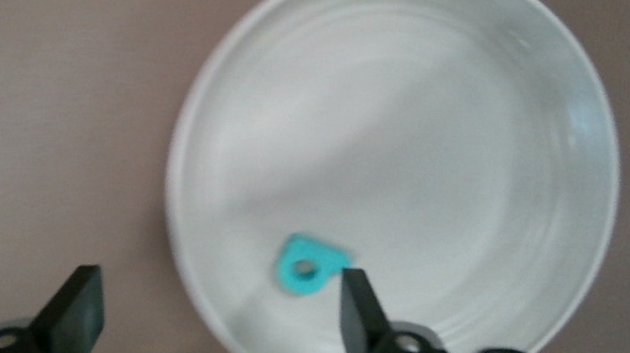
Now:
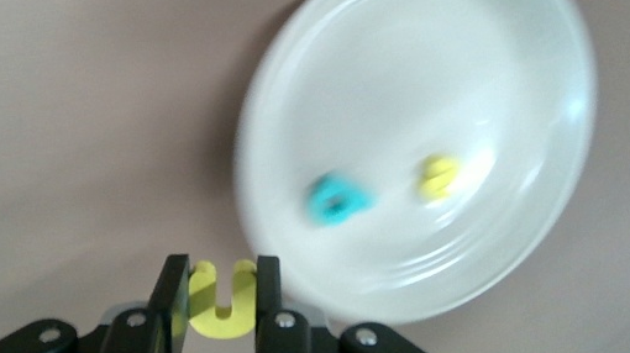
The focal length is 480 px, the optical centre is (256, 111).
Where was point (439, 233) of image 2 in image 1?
[453, 296]
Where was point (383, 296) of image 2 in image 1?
out of view
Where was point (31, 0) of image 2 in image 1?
out of view
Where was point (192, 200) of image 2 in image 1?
[149, 278]
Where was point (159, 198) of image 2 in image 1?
[114, 278]
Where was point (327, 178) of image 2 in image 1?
[295, 239]
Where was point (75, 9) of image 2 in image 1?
[6, 96]
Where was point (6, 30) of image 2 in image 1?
out of view
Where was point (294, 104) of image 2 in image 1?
[238, 163]
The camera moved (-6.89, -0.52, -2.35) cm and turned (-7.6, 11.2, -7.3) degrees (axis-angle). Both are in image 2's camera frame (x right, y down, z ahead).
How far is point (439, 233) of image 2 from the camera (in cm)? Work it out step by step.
In image 1: (453, 296)
Lens distortion: small
Without the rotation = (453, 296) rotated by (7.6, -11.2, 7.3) degrees = (326, 234)
Shift in x = 326 - 439 = -113 px
Pixels from centre = 326 - 256 = 70 px
Depth = (focal length × move right - pixels from centre × move ahead) / shift = (480 × (-6.89) - 70 × (-2.35)) / (-113) = (-3307.2 - (-164.5)) / (-113) = -3142.7 / (-113) = 27.8 cm
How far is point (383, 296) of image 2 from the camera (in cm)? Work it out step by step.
In image 1: out of view, so can't triangulate
Depth ≈ 26.9 cm
